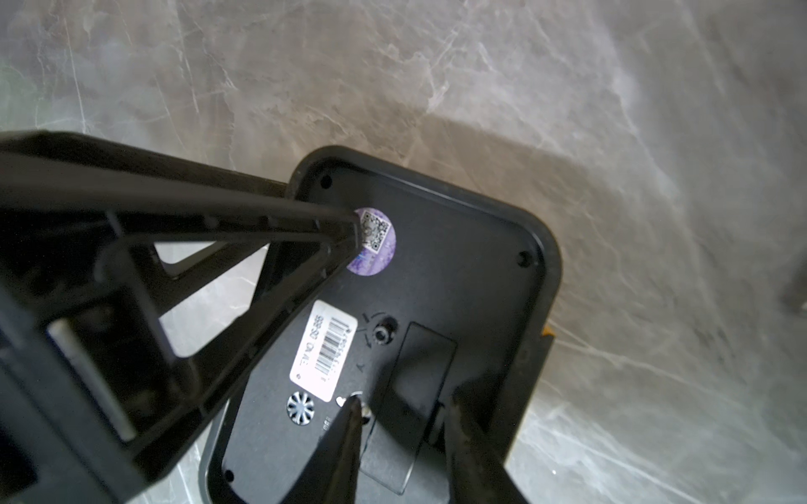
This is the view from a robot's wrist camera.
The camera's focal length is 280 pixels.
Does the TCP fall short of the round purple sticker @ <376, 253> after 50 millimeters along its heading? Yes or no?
No
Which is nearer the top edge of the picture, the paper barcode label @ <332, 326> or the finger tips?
The paper barcode label @ <332, 326>
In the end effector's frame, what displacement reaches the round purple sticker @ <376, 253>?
Left: 10 millimeters, up: 41 millimeters, forward: 29 millimeters
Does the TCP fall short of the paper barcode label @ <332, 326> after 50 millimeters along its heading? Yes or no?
No
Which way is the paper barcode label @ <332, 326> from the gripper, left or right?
Left
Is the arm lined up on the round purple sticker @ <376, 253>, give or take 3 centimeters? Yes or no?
No
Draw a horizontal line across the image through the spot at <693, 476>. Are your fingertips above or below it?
Above
